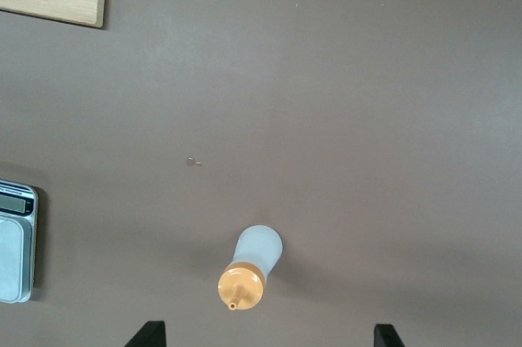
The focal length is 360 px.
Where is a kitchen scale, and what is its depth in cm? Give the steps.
Location: (19, 199)
Endpoints: (18, 184), (18, 301)
Span in pixels = 301 - 184 = 117 px
Actual span: about 19.4 cm
Distance from the camera = focal length * actual span / span in pixels = 360 * 19.4 / 117 = 59.7 cm
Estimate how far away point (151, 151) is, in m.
0.552
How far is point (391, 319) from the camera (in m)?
0.575
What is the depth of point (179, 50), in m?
0.519
